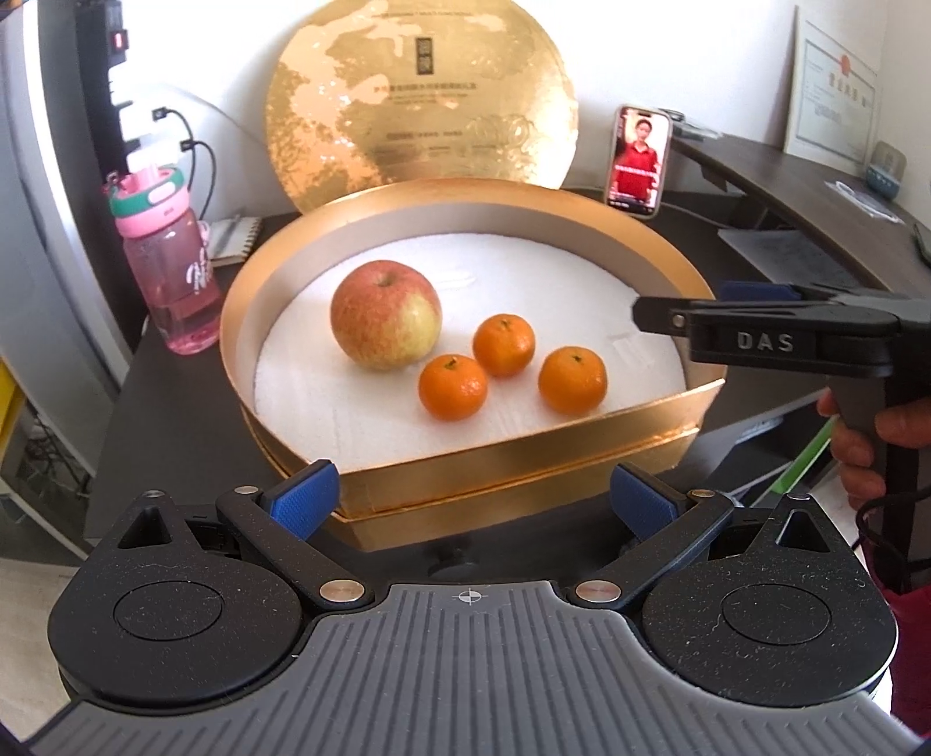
If the rule is 'grab the phone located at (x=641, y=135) unless it is closer to the camera than the apple', should the phone be grabbed?

yes

Panning a tight window horizontally from the apple toward the phone: is that a pan to the right or left?

right

Where should a text box go to avoid covering the phone, left or right?

left

Suppose you tipped the photo onto its side so its top edge faced right. Which of the apple or the phone would sit nearer the left edge?

the apple

Flicking between left and right images of a stereo camera here, which would appear to jump less: the phone or the apple?

the phone

